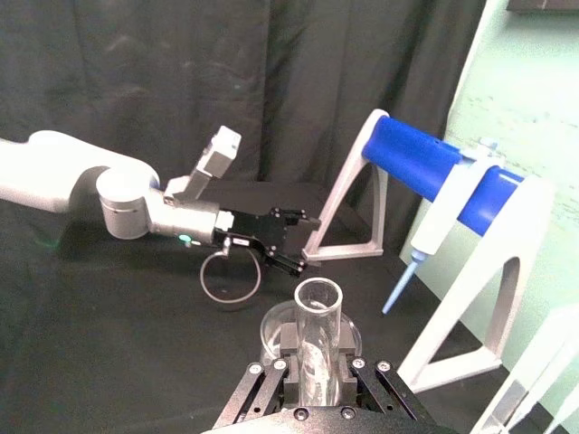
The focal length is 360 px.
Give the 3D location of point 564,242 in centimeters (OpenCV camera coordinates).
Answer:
(54.2, 4.9, 69.5)

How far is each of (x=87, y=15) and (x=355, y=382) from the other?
0.833 m

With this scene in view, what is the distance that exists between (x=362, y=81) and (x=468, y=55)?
0.274 meters

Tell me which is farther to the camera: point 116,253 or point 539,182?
point 116,253

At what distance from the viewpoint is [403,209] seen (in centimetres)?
107.4

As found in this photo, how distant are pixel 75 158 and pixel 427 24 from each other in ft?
2.665

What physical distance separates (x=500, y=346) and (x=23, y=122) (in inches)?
38.53

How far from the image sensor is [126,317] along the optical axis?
0.468 metres

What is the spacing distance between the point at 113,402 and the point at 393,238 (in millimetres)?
927

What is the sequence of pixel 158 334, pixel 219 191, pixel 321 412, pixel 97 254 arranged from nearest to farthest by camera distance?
pixel 321 412 < pixel 158 334 < pixel 97 254 < pixel 219 191

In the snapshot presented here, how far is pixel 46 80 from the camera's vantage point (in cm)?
73.3

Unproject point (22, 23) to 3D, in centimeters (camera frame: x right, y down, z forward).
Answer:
(-51.1, -37.2, 67.8)

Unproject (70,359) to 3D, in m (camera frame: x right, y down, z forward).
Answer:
(-0.250, 0.162, 0.404)

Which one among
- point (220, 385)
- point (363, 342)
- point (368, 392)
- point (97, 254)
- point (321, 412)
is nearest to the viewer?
point (321, 412)

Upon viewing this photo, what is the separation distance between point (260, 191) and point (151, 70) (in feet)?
1.195

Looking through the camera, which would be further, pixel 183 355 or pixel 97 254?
pixel 97 254

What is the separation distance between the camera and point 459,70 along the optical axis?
89.3 cm

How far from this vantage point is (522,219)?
0.335 m

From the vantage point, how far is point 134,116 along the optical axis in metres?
0.805

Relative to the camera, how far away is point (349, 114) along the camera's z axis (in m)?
0.921

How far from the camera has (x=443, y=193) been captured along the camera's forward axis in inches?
15.17

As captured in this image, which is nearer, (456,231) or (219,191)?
(219,191)

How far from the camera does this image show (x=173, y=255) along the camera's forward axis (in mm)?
600
